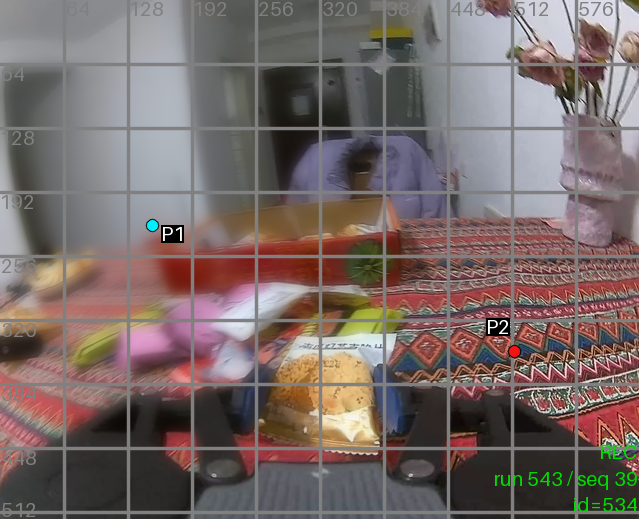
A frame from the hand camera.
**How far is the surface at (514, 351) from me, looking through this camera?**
249 millimeters

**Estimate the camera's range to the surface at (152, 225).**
2941 millimeters

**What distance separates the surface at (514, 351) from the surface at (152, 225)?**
3270 millimeters

